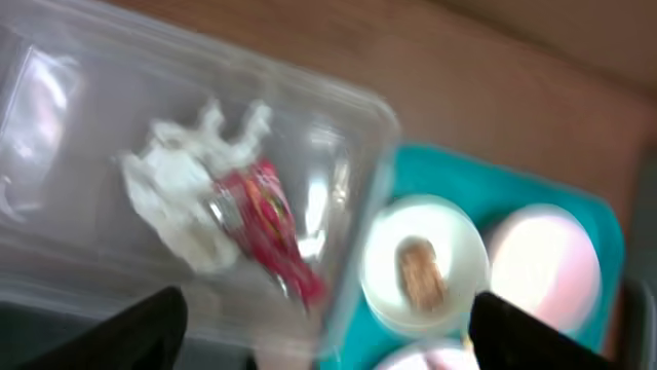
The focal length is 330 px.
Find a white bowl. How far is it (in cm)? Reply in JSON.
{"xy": [423, 216], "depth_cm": 30.5}
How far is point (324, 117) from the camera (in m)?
0.321
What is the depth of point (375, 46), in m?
0.342
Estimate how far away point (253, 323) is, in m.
0.321
